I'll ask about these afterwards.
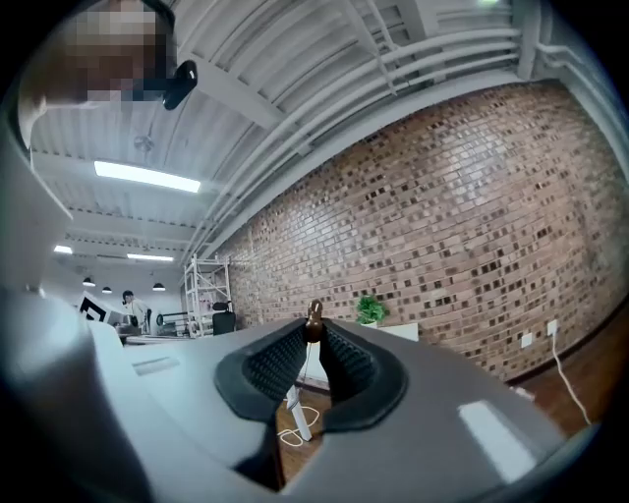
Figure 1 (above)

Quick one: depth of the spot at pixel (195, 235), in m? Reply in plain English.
About 2.55 m from the camera.
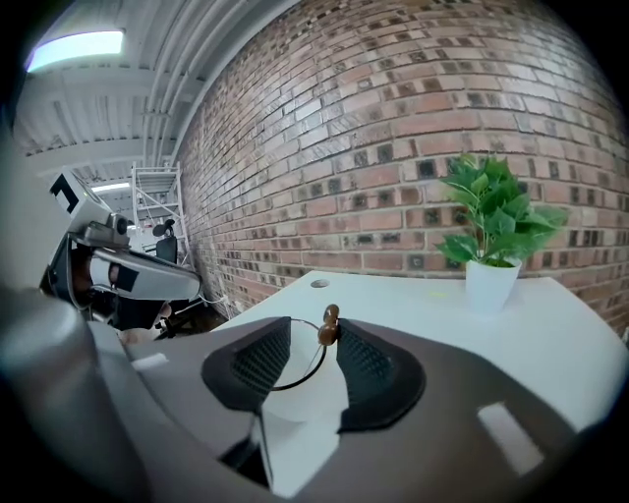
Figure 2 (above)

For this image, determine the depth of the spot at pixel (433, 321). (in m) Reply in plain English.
About 0.21 m from the camera.
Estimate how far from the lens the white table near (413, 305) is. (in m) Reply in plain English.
The camera is 0.26 m from the white table near (413, 305).
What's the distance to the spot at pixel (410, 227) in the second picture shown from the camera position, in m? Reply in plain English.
That's 0.34 m.
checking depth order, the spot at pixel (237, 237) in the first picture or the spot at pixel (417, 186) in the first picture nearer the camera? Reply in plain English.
The spot at pixel (417, 186) in the first picture, I think.
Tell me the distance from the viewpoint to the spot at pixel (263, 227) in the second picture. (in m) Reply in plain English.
The camera is 0.65 m from the spot at pixel (263, 227) in the second picture.
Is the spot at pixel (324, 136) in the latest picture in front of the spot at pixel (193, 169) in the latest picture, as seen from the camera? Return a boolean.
True
